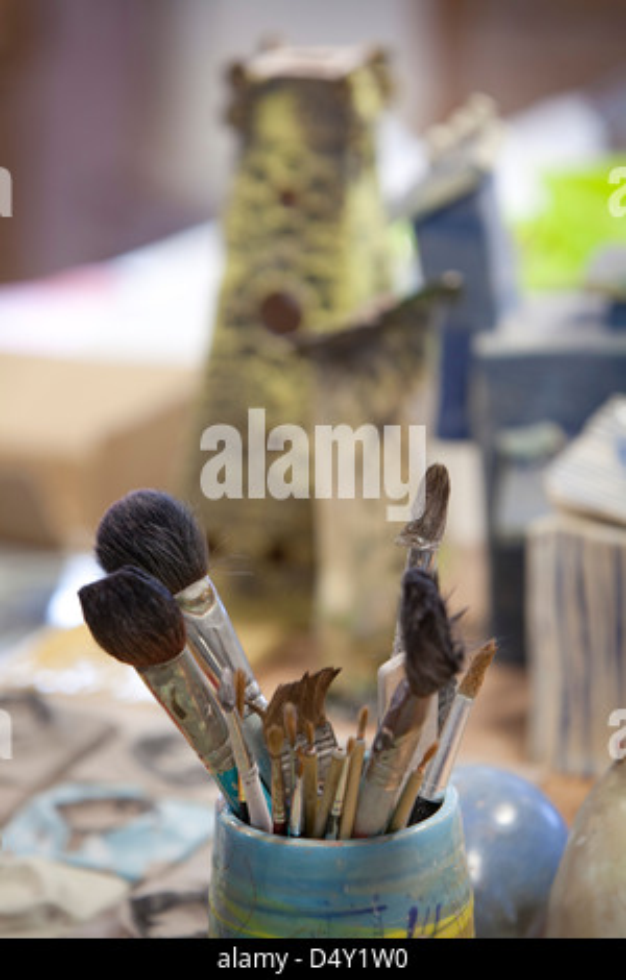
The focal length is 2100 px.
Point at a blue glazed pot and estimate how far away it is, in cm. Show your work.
Location: (343, 883)
Edges: (209, 887), (468, 880)
Apparent span = sqrt((468 - 209)^2 + (887 - 880)^2) = 259 px
Actual span ≈ 8.7 cm
Distance from the camera = focal length * actual span / apparent span = 2100 * 8.7 / 259 = 70.5 cm
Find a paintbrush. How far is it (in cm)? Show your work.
Location: (188, 584)
Edges: (128, 495), (270, 782)
Apparent span = sqrt((270 - 128)^2 + (782 - 495)^2) = 320 px
Actual span ≈ 11.0 cm
Distance from the camera = focal length * actual span / apparent span = 2100 * 11.0 / 320 = 72.2 cm
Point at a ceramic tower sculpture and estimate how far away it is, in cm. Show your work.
Location: (289, 280)
Edges: (247, 601), (322, 51)
Apparent span = sqrt((322 - 247)^2 + (601 - 51)^2) = 555 px
Actual span ≈ 36.5 cm
Distance from the camera = focal length * actual span / apparent span = 2100 * 36.5 / 555 = 138.1 cm
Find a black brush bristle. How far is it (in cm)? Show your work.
Location: (426, 634)
Edges: (418, 570), (435, 691)
Apparent span = sqrt((435 - 418)^2 + (691 - 570)^2) = 122 px
Actual span ≈ 3.9 cm
Distance from the camera = focal length * actual span / apparent span = 2100 * 3.9 / 122 = 67.1 cm
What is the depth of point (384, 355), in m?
1.240
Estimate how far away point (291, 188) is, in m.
1.366
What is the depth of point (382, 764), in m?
0.688
